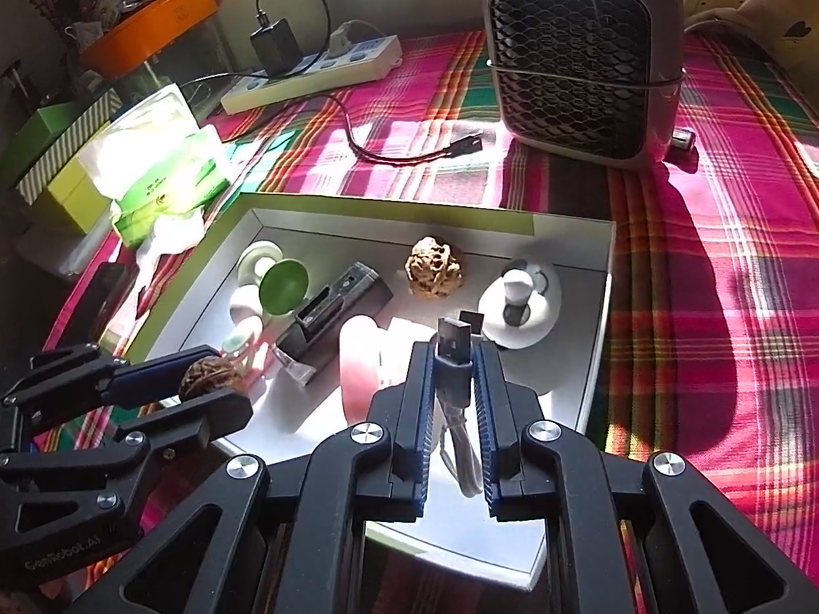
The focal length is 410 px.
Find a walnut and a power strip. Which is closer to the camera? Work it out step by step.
Walnut: at (435, 269), depth ≈ 18.4 cm
Power strip: at (370, 62), depth ≈ 39.1 cm
Depths: 18.4 < 39.1
Closer: walnut
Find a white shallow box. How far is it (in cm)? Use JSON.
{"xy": [329, 234], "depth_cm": 25.0}
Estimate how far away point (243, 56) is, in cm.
60.8
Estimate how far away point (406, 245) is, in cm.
22.9
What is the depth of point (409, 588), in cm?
11.6
